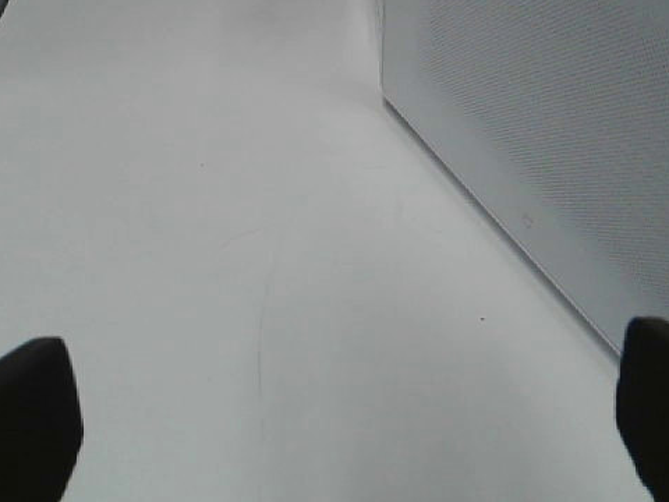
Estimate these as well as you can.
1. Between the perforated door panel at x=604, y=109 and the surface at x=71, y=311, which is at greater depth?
The surface at x=71, y=311.
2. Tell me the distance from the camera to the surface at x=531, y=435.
36.5 centimeters.
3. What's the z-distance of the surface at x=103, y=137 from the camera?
52.6 centimeters.
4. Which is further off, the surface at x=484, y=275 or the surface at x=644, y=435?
The surface at x=484, y=275.
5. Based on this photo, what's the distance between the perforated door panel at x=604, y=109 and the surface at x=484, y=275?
14.0 centimeters.
